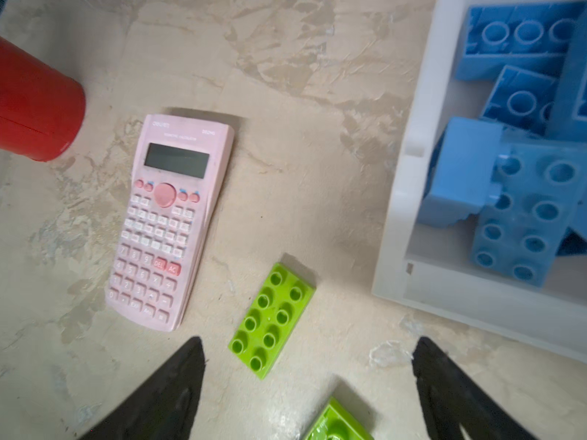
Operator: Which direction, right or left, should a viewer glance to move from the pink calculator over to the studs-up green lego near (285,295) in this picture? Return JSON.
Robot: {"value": "right"}
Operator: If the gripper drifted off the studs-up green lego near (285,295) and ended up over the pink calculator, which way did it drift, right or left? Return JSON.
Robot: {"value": "left"}
